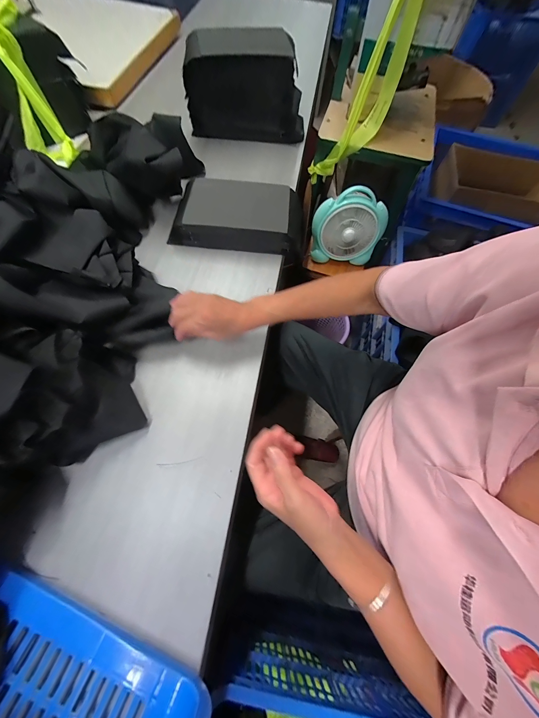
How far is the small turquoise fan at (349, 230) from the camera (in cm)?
89.3
